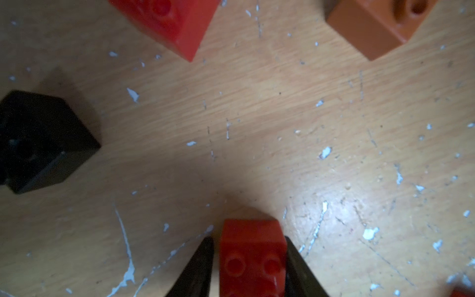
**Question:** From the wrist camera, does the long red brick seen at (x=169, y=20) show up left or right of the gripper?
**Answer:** left

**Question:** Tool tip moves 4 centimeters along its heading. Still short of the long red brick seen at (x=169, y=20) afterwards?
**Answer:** no

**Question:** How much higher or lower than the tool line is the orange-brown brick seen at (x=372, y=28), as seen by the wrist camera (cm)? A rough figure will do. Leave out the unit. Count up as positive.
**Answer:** 10

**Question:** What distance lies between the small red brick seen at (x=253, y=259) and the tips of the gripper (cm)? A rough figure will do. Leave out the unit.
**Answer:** 2

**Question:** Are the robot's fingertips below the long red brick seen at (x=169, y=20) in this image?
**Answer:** yes

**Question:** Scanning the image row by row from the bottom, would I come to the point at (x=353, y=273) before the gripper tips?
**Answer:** yes

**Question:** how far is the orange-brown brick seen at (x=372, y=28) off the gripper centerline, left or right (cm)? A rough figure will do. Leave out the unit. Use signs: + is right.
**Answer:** 6

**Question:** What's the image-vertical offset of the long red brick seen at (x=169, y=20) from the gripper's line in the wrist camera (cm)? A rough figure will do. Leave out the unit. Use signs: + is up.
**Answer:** 10

